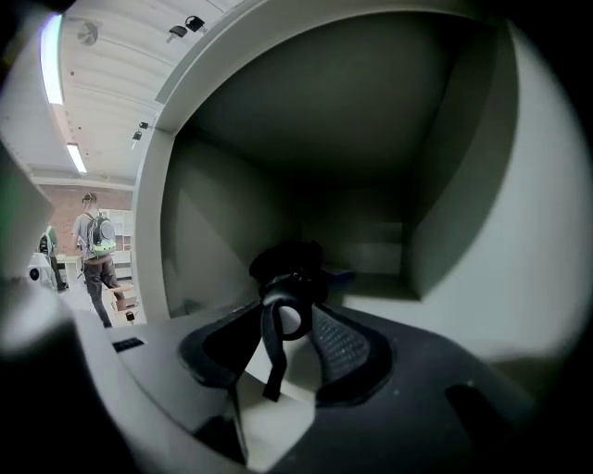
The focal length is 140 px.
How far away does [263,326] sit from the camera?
0.091 meters

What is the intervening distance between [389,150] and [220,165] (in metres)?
0.264

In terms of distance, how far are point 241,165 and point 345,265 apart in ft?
1.110

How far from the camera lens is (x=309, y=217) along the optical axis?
0.410 m

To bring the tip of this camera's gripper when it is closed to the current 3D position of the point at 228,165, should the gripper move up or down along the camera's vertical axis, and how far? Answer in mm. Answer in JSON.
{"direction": "up", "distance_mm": 166}

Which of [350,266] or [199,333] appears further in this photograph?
[350,266]

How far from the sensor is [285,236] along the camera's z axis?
357mm

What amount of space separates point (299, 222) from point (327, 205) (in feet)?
0.310

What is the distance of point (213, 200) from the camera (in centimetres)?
18.6

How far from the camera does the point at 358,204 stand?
34.5cm

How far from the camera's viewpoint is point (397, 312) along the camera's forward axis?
0.154 m

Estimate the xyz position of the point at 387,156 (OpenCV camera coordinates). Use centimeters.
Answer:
(15.9, -13.4, 19.4)

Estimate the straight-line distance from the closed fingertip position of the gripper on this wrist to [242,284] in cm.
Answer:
15.4

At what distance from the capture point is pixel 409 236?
24.9cm

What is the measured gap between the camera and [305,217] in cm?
41.7

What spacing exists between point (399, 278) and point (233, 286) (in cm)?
35.0

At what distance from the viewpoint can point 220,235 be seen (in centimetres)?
19.9

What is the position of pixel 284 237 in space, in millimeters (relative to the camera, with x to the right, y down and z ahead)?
(-24, 4, 355)

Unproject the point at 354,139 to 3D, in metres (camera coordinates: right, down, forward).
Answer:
(0.082, -0.131, 0.160)

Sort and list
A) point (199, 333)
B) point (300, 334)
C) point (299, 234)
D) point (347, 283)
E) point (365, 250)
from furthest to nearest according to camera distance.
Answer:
point (299, 234) → point (365, 250) → point (347, 283) → point (300, 334) → point (199, 333)

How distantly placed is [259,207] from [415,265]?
31.7 centimetres

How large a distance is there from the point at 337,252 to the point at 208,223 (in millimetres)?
315

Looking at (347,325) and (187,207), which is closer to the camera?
(347,325)

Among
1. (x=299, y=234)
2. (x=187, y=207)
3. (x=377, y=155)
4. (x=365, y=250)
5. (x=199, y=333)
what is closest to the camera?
(x=199, y=333)

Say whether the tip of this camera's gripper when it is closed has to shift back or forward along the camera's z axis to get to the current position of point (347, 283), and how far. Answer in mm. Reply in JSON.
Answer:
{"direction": "forward", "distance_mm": 167}

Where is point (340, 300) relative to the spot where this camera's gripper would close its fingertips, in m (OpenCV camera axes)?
(0.081, 0.051, 0.101)

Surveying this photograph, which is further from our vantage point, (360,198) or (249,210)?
(360,198)
